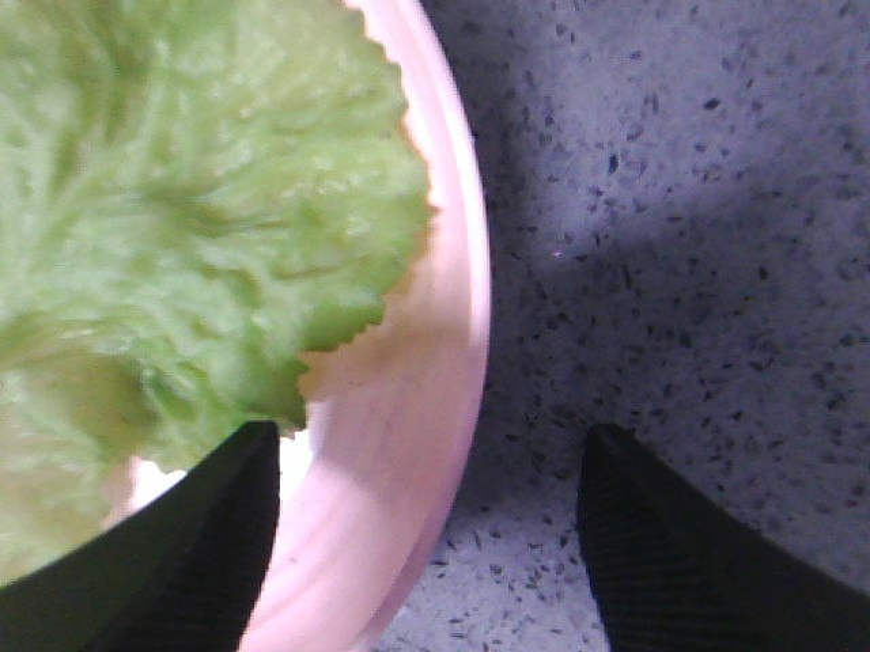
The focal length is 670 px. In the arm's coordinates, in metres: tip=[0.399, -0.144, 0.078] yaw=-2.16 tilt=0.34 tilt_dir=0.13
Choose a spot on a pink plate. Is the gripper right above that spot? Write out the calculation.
Pink plate: pixel (394, 400)
Going straight down, the gripper lands at: (435, 473)
Error right in the image ~ -0.010 m
Error up in the image ~ 0.011 m
Image right, in the arm's axes = (cos(yaw), sin(yaw)) = (cos(-2.16), sin(-2.16)) = (-0.556, -0.831)
Image up, in the arm's axes = (-sin(yaw), cos(yaw)) = (0.831, -0.556)
Move = error right * image right + error up * image up = -0.010 * (-0.556, -0.831) + 0.011 * (0.831, -0.556) = (0.015, 0.002) m
Target = tip + move = (0.399, -0.144) + (0.015, 0.002) = (0.414, -0.142) m
Length of the move = sqrt(0.015**2 + 0.002**2) = 0.015 m
Lined up (within 0.02 m)? 0.015 < 0.02, so yes
